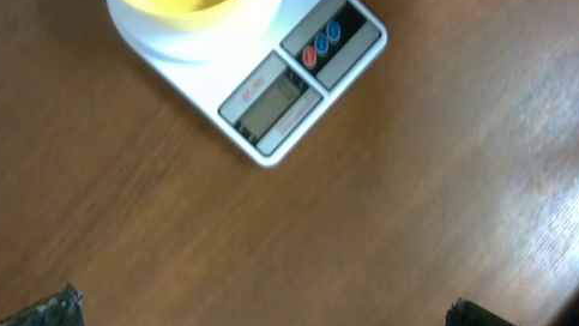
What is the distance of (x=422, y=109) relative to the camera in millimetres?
335

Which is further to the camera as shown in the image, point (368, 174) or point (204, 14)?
point (368, 174)

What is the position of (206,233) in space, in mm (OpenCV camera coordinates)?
(-67, 57, 312)

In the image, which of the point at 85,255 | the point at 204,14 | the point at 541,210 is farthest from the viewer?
the point at 541,210

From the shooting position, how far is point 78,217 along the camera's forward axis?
0.309 metres

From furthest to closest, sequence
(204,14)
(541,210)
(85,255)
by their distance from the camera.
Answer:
1. (541,210)
2. (85,255)
3. (204,14)

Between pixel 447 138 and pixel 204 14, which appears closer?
pixel 204 14

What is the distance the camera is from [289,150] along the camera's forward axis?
1.063 feet

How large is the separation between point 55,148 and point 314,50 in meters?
0.230

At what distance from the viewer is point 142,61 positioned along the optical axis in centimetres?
33.1

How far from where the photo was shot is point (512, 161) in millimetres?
332

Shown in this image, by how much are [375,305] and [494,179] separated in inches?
5.64

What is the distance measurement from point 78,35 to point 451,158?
0.335 meters

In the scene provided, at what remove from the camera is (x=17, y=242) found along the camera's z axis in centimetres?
30.4

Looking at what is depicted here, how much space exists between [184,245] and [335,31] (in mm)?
211

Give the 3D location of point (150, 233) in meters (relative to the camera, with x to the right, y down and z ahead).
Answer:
(-0.114, 0.057, 0.310)

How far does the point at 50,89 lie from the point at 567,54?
0.444m

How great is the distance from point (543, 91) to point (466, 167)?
95 millimetres

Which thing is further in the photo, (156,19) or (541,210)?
(541,210)

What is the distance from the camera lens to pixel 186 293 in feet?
0.998

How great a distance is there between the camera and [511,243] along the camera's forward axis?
32.2 cm

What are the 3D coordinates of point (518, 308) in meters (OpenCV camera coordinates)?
(0.184, 0.117, 0.315)

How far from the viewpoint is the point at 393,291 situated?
0.312m
